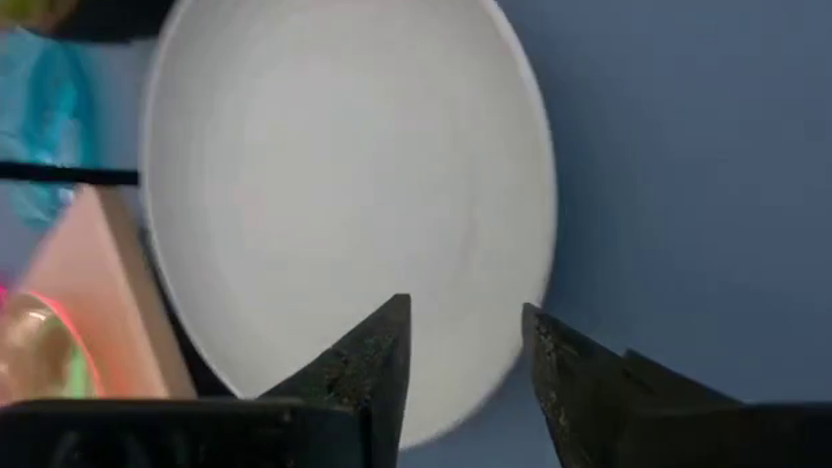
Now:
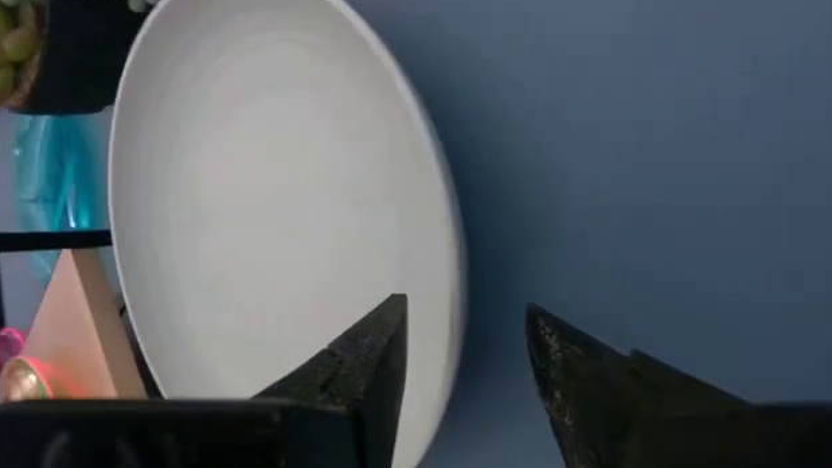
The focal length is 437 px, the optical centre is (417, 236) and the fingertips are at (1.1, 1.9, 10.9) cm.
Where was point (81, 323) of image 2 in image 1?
[103, 262]
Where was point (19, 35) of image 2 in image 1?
out of view
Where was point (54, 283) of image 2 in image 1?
[69, 218]
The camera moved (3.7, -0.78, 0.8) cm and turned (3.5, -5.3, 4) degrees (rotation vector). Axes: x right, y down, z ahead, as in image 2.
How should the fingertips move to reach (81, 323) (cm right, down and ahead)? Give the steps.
Same point in image 1: (103, 262)
Lens distortion: small
Without the rotation = (103, 262) rotated by (-3.5, 5.3, -4) degrees = (162, 306)
Parallax in x = 162 − 81 = 81 px
Pixels from centre = 162 − 417 = -255 px
Depth = (focal length × move right − pixels from centre × move ahead) / parallax = (437 × 3.7 − (-255) × 0.8) / 81 = (1616.9 − (-204)) / 81 = 1820.9 / 81 = 22.5 cm
Right of the camera ≈ -17.5 cm
Down from the camera ≈ 4.6 cm
Offset = (right, down, depth) − fingertips = (-17.5, 4.6, 22.5) − (1.1, 1.9, 10.9) = (-18.6, 2.7, 11.6) cm
Would the fingertips close on that exact spot? no
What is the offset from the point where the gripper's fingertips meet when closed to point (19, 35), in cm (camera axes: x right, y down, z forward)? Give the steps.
Same point in image 1: out of view, so can't triangulate
Depth ≈ 18.2 cm
Right of the camera ≈ -16.8 cm
Down from the camera ≈ -8.5 cm
Offset = (right, down, depth) − fingertips = (-16.8, -8.5, 18.2) − (1.1, 1.9, 10.9) = (-17.9, -10.4, 7.3) cm
Would the fingertips close on that exact spot? no
